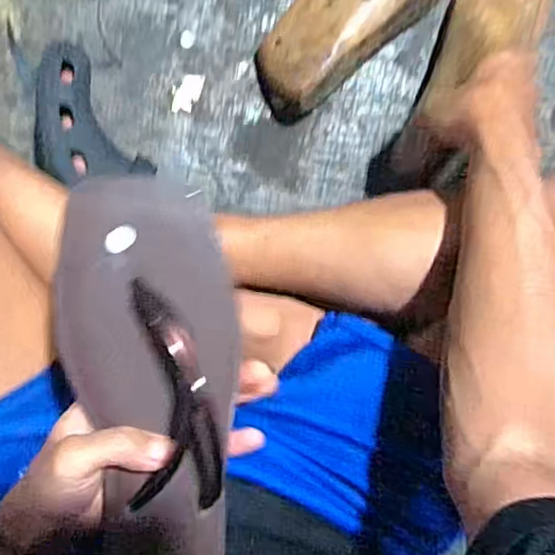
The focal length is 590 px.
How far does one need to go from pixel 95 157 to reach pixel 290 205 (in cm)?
20.2

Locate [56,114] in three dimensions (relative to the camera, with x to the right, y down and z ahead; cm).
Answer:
(-18.4, -13.4, 46.5)

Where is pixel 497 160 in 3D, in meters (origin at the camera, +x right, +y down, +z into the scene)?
(0.136, -0.074, 0.424)

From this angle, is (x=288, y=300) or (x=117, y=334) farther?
(x=288, y=300)

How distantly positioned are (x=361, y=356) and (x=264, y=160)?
0.224 m

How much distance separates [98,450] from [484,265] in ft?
0.850

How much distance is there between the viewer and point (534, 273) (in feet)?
1.277

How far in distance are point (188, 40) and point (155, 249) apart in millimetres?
351

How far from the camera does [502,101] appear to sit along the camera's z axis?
451mm

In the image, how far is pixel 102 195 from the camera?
0.946 feet

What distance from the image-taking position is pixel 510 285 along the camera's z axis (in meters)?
0.383

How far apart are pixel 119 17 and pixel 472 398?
46.1 centimetres

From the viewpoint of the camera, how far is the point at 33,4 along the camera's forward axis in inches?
21.52

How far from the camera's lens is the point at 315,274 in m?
0.502

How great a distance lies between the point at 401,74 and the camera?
1.995 feet

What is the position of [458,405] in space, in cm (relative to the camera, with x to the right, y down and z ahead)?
(9.7, 7.4, 35.6)

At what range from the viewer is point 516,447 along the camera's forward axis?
13.10 inches

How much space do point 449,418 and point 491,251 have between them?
0.109 m

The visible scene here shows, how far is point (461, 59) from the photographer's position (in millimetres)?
543

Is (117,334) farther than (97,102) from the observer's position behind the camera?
No
